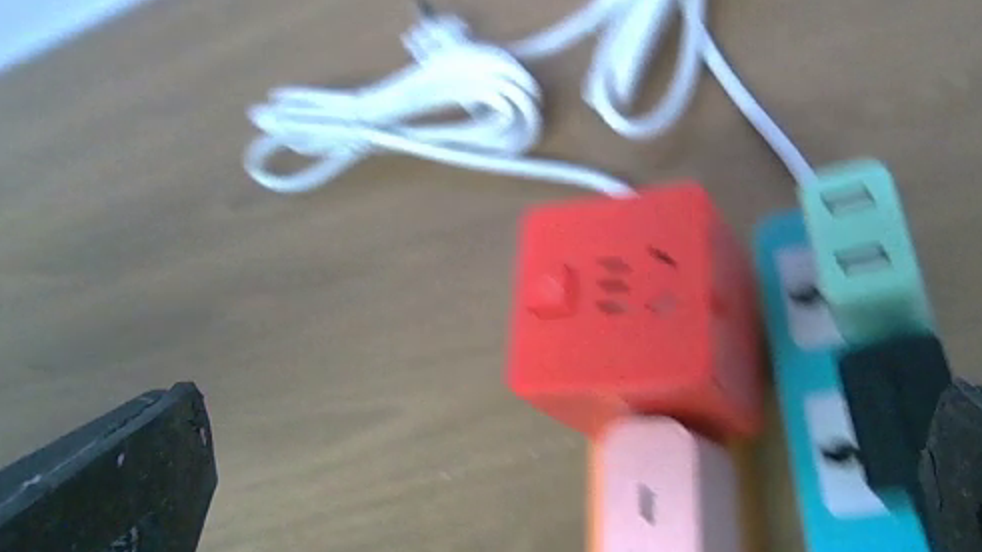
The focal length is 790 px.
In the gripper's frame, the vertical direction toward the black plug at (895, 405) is down.
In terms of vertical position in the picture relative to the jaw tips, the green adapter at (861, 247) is further up.
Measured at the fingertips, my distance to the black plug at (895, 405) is 0.12 m.
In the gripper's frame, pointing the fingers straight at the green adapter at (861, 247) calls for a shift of 0.08 m right and 0.04 m down.
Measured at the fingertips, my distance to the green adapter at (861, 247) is 0.14 m.
